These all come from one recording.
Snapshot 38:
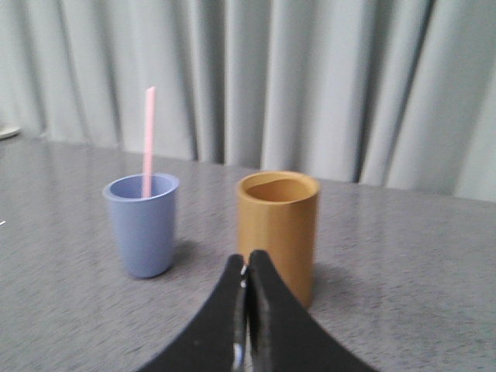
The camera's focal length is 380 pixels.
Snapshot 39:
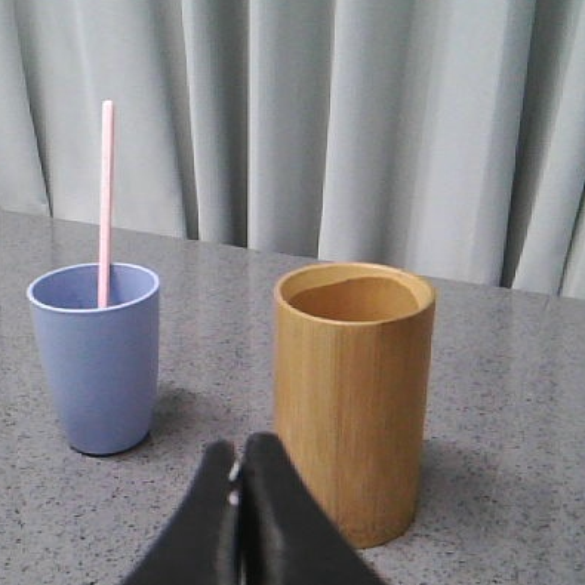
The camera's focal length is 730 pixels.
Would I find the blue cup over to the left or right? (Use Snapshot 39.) Left
